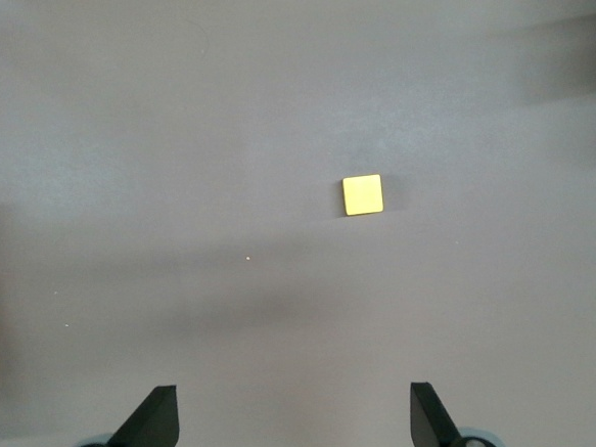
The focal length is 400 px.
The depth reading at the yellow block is 53 centimetres.
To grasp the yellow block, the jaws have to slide right.
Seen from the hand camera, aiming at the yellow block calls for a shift up.
